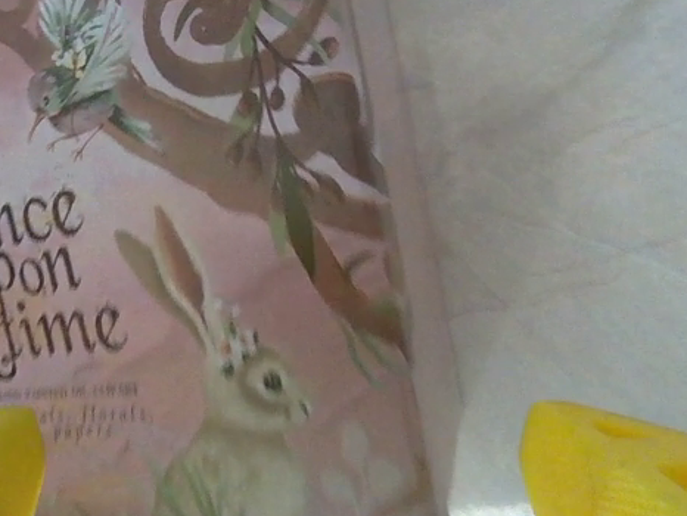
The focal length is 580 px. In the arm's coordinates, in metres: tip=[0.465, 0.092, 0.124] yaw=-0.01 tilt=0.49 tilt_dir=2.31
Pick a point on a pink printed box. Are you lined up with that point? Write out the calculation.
Pink printed box: at (102, 81)
Spot straight below the gripper: (321, 378)
Error right in the picture ≈ -0.048 m
Error up in the picture ≈ 0.061 m
Picture right, in the arm's axes = (cos(yaw), sin(yaw)) = (cos(-0.01), sin(-0.01)) = (1.000, -0.010)
Picture up, in the arm's axes = (-sin(yaw), cos(yaw)) = (0.010, 1.000)
Move = error right × picture right + error up × picture up = -0.048 × (1.000, -0.010) + 0.061 × (0.010, 1.000) = (-0.047, 0.061) m
Goal = tip + move = (0.465, 0.092) + (-0.047, 0.061) = (0.418, 0.153) m
Distance to move = √((-0.047)² + 0.061²) = 0.077 m
Lined up (within 0.02 m)? 0.077 ≥ 0.02, so no
